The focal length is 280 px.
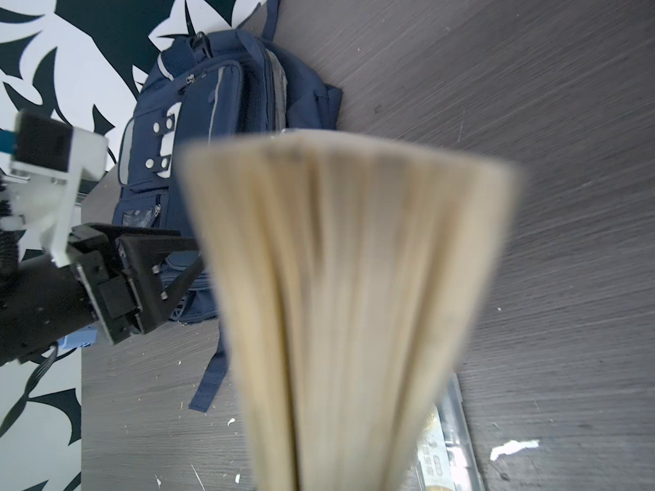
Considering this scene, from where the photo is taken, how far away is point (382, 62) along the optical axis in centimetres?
29.2

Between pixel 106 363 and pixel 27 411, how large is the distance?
8.16 inches

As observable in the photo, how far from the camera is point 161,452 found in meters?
0.429

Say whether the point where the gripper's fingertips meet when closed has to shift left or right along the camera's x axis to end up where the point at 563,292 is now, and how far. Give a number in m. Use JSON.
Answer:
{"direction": "right", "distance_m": 0.167}

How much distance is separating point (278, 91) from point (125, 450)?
2.094ft

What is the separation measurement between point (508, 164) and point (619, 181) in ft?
0.206

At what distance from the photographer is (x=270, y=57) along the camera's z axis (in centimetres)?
30.7

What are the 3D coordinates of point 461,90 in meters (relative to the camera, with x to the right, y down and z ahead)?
(0.117, -0.127, 0.247)

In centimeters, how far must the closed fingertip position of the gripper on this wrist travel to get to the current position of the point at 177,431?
44.6

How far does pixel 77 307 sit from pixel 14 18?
0.490m

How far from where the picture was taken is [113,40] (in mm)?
437

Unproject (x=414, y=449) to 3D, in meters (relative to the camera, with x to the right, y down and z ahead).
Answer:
(0.023, 0.050, 0.073)

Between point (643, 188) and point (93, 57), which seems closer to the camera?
point (643, 188)

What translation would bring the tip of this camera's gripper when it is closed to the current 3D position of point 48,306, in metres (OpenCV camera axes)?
(-0.181, -0.013, 0.081)

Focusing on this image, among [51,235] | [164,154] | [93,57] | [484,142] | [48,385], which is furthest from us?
[48,385]

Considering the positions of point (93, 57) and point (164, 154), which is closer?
point (164, 154)

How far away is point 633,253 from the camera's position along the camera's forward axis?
0.181 meters

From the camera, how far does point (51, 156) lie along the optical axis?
0.160 meters

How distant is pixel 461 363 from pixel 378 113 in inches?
9.14

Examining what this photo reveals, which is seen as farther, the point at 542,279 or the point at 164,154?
the point at 164,154

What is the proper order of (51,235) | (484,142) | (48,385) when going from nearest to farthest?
(51,235) → (484,142) → (48,385)

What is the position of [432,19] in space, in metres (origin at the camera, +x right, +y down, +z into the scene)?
(0.100, -0.202, 0.268)

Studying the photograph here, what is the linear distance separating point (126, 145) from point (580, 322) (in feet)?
1.931

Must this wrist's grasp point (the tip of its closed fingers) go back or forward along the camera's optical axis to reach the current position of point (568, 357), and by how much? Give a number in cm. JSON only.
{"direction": "forward", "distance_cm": 9.7}

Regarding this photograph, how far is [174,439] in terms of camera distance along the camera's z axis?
0.413m

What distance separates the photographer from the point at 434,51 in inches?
10.37

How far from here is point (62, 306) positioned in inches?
7.08
